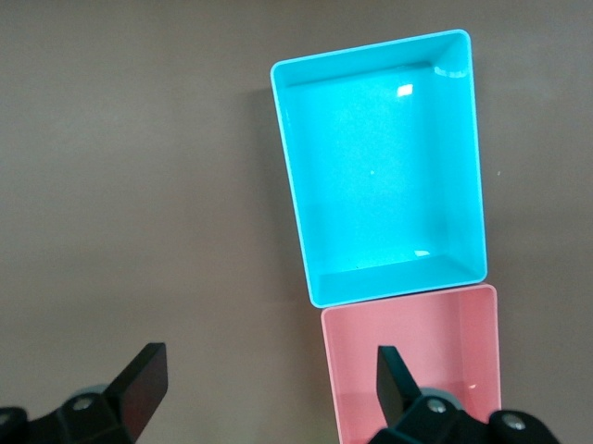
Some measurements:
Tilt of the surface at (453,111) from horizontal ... 87 deg
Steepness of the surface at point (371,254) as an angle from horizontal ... 1 deg
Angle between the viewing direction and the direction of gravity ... 10 deg
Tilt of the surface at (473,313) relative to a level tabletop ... 84 deg
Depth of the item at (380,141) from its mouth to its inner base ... 101mm
